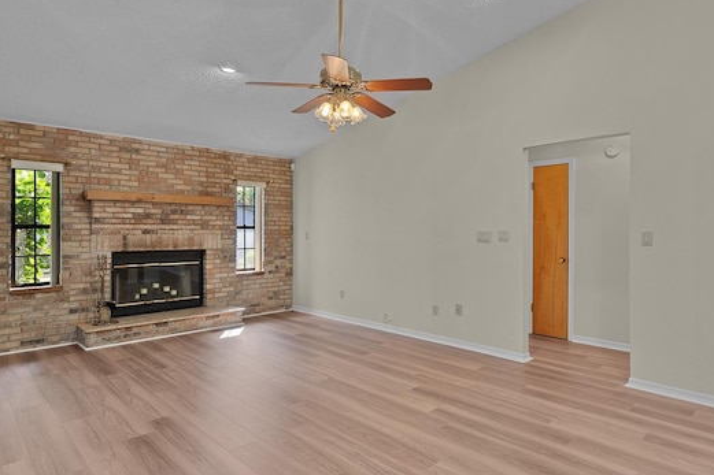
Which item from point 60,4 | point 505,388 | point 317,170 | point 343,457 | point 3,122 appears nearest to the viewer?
point 343,457

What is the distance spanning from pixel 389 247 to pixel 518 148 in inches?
84.1

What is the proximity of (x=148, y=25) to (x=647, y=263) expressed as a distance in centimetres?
457

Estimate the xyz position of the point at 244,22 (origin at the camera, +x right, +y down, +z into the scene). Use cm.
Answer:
(-92, -176, 356)

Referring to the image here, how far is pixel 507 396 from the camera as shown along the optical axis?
348cm

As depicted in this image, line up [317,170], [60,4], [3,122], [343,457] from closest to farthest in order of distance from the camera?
[343,457]
[60,4]
[3,122]
[317,170]

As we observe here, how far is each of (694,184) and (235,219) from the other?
575 cm

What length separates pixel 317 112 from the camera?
9.63 feet

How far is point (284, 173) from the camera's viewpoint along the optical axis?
7.38m

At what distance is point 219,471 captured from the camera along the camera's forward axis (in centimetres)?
243

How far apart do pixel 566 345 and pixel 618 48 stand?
3291 millimetres

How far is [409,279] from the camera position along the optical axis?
5571 millimetres

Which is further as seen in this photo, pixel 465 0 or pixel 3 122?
pixel 3 122

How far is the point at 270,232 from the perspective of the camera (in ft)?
23.7

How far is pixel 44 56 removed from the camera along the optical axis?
12.2 ft

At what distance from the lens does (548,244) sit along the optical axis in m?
5.53

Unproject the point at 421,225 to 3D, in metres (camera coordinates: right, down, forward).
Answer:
(0.82, -0.15, 5.41)

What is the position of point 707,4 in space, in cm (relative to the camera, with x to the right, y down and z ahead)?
(277, -184, 330)

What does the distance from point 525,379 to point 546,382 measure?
6.9 inches

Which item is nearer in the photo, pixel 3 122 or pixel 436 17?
pixel 436 17

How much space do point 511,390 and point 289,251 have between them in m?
4.75

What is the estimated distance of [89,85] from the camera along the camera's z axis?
4.31 meters

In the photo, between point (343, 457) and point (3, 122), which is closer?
point (343, 457)
